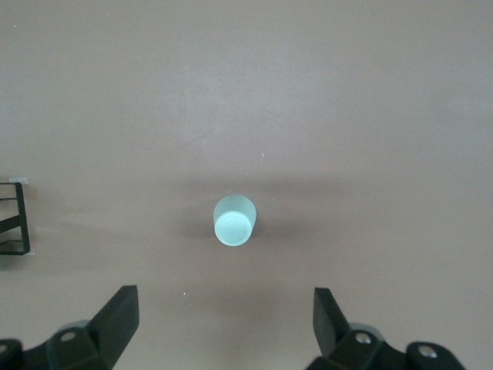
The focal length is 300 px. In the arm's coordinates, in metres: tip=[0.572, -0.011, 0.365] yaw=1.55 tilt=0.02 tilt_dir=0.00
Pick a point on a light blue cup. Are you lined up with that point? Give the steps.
Light blue cup: at (235, 212)
Spot straight below the gripper: (240, 190)
Error right in the picture ≈ -0.007 m
Error up in the picture ≈ -0.019 m
Picture right, in the arm's axes = (cos(yaw), sin(yaw)) = (cos(1.55), sin(1.55)) = (0.021, 1.000)
Picture up, in the arm's axes = (-sin(yaw), cos(yaw)) = (-1.000, 0.021)
Move = error right × picture right + error up × picture up = -0.007 × (0.021, 1.000) + (-0.019) × (-1.000, 0.021) = (0.019, -0.007) m
New position = tip + move = (0.572, -0.011) + (0.019, -0.007) = (0.591, -0.018) m
Distance to move = √(0.019² + (-0.007)²) = 0.02025 m
Lined up (within 0.02 m)? 0.02025 ≥ 0.02, so no
